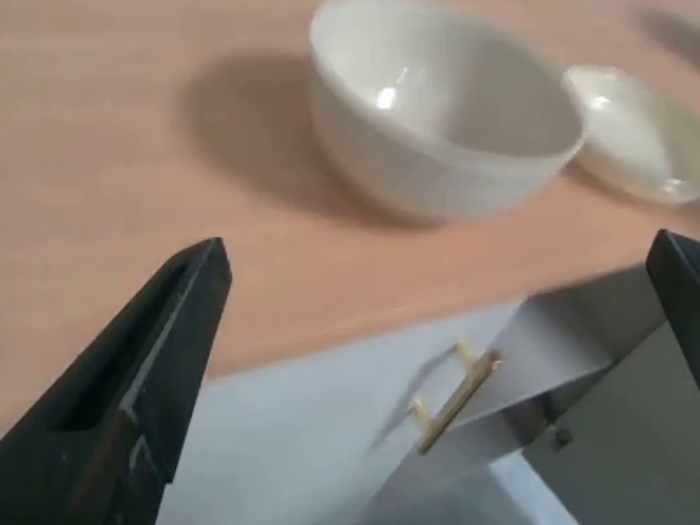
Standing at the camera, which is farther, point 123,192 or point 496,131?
point 496,131

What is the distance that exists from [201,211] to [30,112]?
3.53 inches

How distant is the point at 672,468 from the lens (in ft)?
2.374

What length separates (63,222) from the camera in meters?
0.219

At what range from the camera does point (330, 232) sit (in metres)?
0.252

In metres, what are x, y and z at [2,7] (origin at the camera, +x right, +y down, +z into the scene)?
(-0.178, -0.131, 0.313)

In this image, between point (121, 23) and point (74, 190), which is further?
point (121, 23)

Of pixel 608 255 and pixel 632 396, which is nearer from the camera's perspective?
pixel 608 255

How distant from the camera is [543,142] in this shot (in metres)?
0.290

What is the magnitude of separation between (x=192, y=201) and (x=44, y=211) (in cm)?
5.4

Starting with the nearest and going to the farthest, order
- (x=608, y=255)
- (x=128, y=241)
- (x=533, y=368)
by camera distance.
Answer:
1. (x=128, y=241)
2. (x=608, y=255)
3. (x=533, y=368)

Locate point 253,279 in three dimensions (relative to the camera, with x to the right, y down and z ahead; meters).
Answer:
(-0.036, 0.007, 0.222)

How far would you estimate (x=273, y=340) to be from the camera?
204mm

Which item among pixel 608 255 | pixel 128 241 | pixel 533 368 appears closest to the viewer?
pixel 128 241

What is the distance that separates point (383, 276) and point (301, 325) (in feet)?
0.152

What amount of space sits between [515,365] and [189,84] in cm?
55.2

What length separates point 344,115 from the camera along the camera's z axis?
9.41 inches

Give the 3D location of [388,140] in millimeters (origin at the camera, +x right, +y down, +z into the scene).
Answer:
(16, -49, 230)

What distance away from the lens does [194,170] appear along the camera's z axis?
0.259 metres

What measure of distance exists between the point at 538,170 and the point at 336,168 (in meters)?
0.094

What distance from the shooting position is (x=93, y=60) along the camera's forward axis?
301 millimetres

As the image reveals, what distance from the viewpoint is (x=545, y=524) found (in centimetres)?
102.7

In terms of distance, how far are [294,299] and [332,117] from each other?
8.2cm
